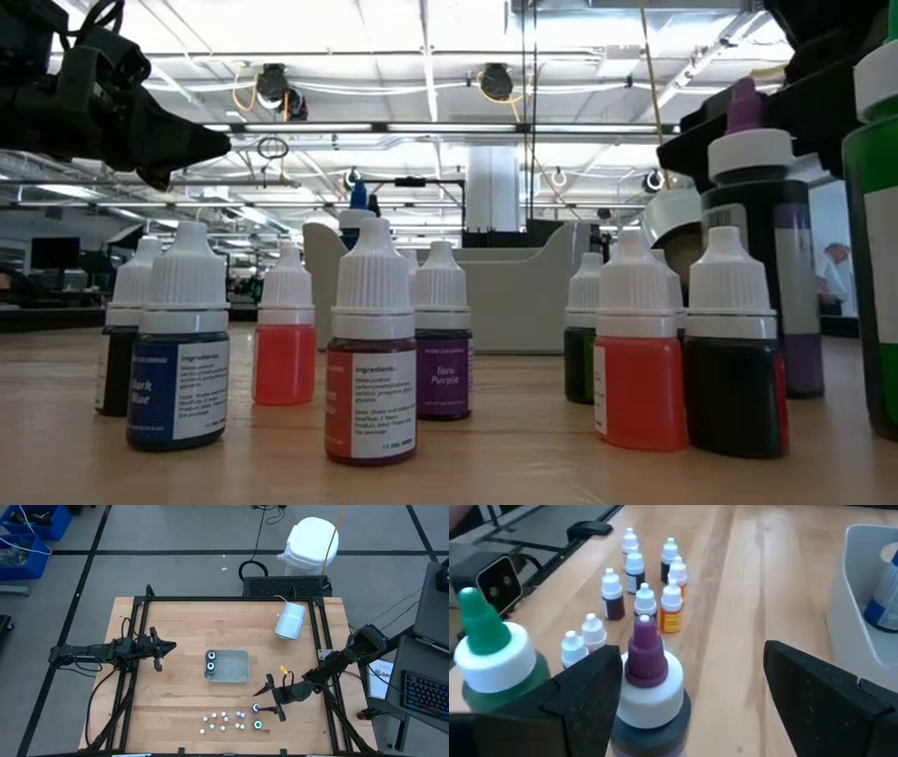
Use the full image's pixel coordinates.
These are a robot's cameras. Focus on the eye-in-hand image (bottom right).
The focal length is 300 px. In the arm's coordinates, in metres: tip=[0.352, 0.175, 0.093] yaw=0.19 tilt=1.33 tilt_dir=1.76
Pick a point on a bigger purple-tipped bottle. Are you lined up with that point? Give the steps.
Bigger purple-tipped bottle: pixel (644, 683)
Spot straight below the gripper: (691, 699)
Error right in the picture ≈ -0.018 m
Error up in the picture ≈ -0.008 m (as if seen from straight overhead; perspective puts the point's pixel above the landing spot)
Picture right, in the arm's axes = (cos(yaw), sin(yaw)) = (cos(0.19), sin(0.19)) = (0.982, 0.189)
Picture up, in the arm's axes = (-sin(yaw), cos(yaw)) = (-0.189, 0.982)
Move = error right × picture right + error up × picture up = -0.018 × (0.982, 0.189) + (-0.008) × (-0.189, 0.982) = (-0.016, -0.011) m
Target = tip + move = (0.352, 0.175) + (-0.016, -0.011) = (0.336, 0.164) m
Distance to move = √((-0.016)² + (-0.011)²) = 0.019 m
Lined up (within 0.02 m)? 0.019 < 0.02, so yes
